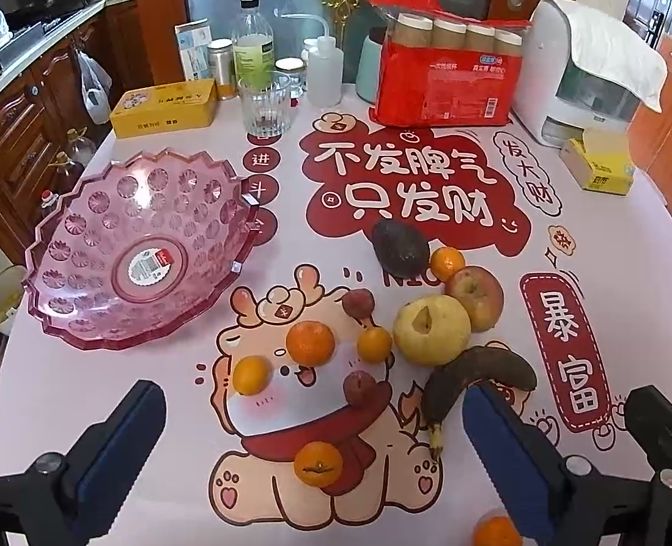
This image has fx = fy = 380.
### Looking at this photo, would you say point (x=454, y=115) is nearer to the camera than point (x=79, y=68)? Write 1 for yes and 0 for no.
1

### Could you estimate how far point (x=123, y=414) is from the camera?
3.3 inches

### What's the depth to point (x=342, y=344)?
14.6 inches

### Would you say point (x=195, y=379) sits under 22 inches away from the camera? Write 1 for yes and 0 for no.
1

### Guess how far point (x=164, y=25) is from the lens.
21.9 inches

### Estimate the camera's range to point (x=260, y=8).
22.9 inches

